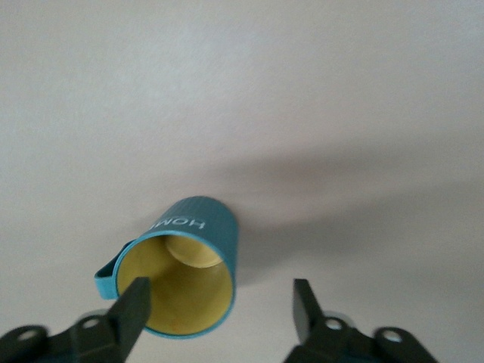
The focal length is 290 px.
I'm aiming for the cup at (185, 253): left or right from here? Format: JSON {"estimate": "left"}
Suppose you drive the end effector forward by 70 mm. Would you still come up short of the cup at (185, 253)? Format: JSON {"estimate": true}
